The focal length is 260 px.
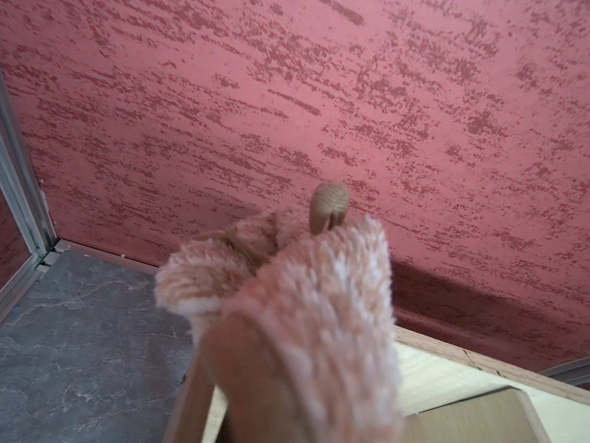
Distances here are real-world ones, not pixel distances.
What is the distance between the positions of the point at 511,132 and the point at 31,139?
0.63m

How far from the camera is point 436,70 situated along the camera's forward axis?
0.930 feet

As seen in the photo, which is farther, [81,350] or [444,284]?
[444,284]

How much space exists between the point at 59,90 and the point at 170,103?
0.14m

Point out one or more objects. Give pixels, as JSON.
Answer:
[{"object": "cloth", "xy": [297, 295]}]

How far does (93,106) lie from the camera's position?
0.31 m

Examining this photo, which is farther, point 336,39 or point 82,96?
point 82,96

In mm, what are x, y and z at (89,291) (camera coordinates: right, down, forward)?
(-363, 116, 422)

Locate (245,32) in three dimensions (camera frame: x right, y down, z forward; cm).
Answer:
(-5.1, -17.7, 25.9)

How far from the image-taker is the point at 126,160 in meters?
0.36

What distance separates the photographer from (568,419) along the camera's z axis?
0.21 metres

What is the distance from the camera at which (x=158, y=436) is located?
349 mm

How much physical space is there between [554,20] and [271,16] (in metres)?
0.25

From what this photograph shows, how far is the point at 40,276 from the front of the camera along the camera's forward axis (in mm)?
413

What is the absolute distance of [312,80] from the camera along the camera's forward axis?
290mm

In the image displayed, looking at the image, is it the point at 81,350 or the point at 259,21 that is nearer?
the point at 259,21

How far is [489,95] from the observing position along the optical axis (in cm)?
30.0

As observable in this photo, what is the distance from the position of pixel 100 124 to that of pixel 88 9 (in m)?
0.12
